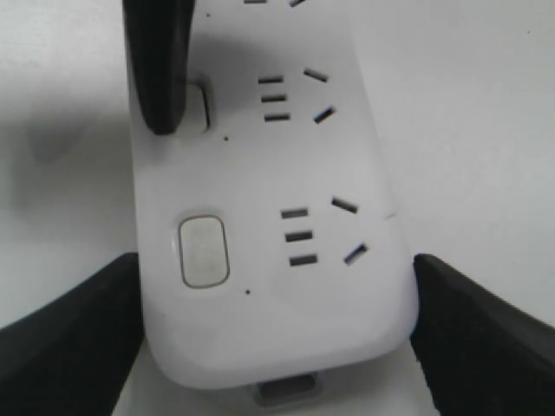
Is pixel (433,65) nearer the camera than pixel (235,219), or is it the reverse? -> pixel (235,219)
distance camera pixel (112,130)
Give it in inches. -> 5.7
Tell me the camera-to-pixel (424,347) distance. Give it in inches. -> 4.4
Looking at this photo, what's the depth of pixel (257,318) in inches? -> 4.0
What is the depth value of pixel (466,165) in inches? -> 6.1
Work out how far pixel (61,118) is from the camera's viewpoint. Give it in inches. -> 5.7
